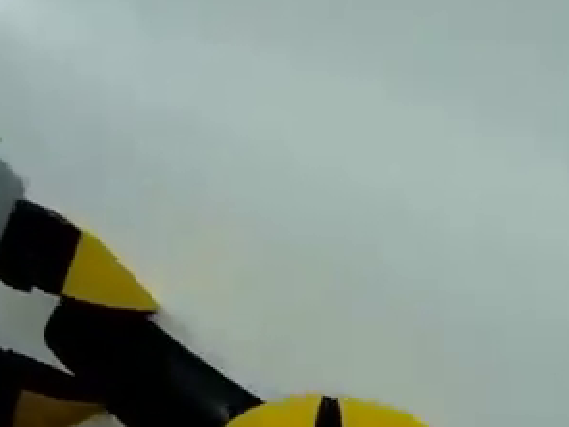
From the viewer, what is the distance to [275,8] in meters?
0.202

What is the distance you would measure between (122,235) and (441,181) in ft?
0.481

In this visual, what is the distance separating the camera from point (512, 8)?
0.497 feet

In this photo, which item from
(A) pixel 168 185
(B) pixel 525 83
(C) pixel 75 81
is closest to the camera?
(B) pixel 525 83

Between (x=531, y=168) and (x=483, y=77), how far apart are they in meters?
0.045

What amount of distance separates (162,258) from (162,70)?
0.112 metres

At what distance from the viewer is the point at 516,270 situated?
12.1 cm

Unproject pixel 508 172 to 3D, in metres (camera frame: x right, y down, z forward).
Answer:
(0.082, -0.015, 0.132)

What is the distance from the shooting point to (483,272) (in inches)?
4.93

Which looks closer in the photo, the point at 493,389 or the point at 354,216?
the point at 493,389

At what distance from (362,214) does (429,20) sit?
100mm

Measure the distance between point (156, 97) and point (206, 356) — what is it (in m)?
0.140

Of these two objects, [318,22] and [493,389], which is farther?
[318,22]

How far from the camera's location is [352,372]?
0.430 feet

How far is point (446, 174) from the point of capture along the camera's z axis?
0.141 m

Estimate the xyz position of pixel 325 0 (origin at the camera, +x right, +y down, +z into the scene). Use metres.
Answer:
(0.020, -0.111, 0.191)

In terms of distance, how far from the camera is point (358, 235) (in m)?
0.146

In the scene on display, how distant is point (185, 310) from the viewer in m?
0.163

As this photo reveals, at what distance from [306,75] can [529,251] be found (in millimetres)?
121

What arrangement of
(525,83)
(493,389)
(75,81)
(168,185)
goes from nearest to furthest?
(493,389) < (525,83) < (168,185) < (75,81)

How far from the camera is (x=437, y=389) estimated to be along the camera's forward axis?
119 millimetres

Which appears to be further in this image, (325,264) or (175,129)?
(175,129)

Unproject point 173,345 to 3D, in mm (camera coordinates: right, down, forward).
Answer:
(-45, 53, 154)
